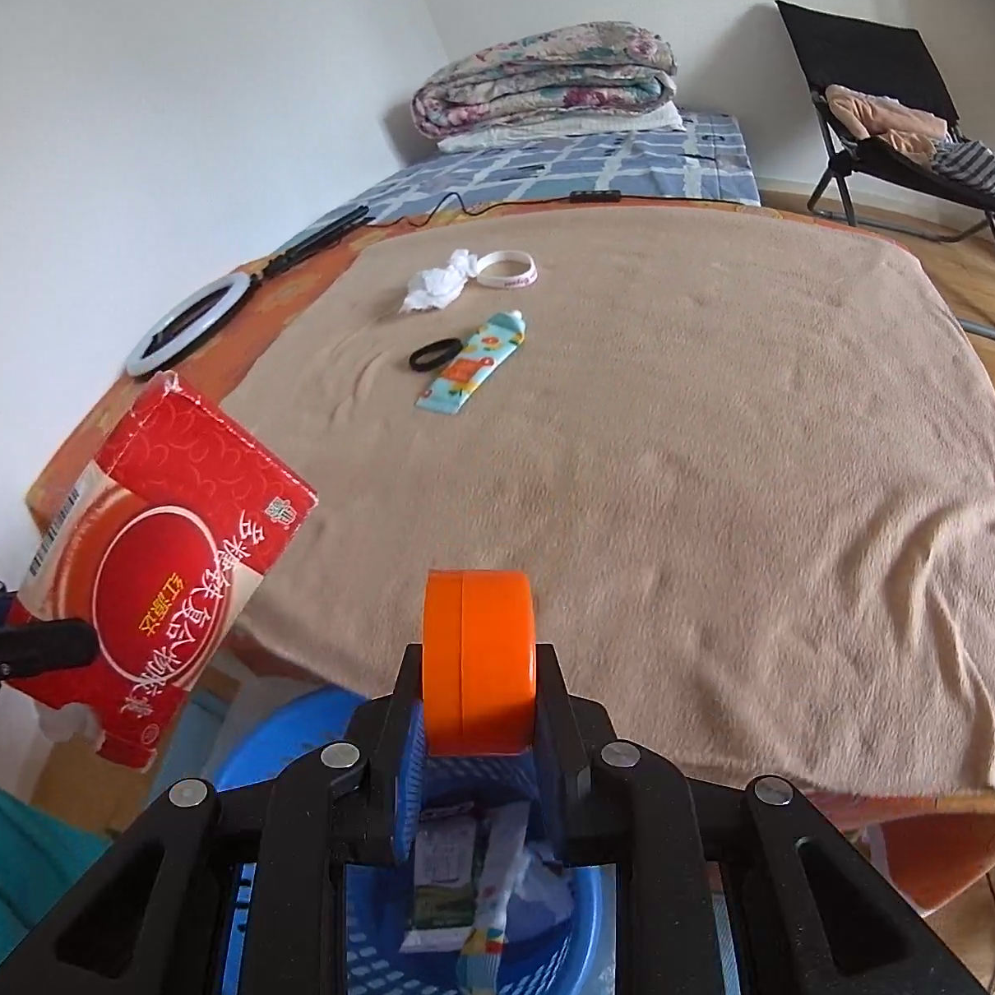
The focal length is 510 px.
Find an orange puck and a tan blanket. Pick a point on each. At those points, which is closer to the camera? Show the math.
Orange puck: at (480, 661), depth ≈ 10.1 cm
Tan blanket: at (738, 492), depth ≈ 22.1 cm
Compare the depths: 10.1 < 22.1
Closer: orange puck
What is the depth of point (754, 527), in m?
0.21
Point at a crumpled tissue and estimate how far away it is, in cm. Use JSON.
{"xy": [437, 283], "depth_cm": 38.7}
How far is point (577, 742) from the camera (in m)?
0.08
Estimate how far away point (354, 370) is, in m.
0.38
